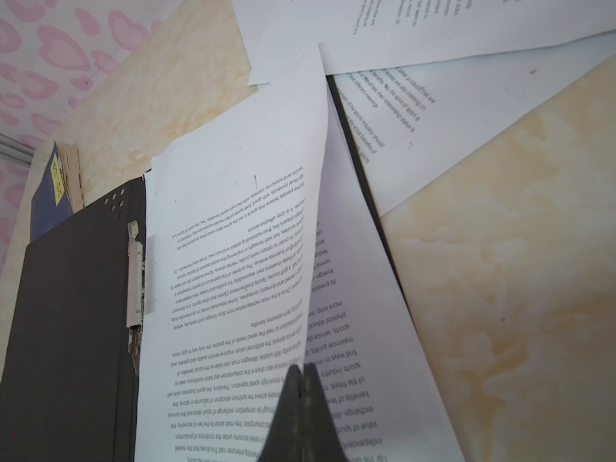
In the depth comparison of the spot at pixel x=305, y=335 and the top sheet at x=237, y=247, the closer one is the spot at pixel x=305, y=335.
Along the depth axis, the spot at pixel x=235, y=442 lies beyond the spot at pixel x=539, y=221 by 3.4 cm.
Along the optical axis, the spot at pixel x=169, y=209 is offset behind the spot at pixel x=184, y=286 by 3.6 cm.
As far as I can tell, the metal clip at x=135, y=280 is 22.7 cm from the camera.
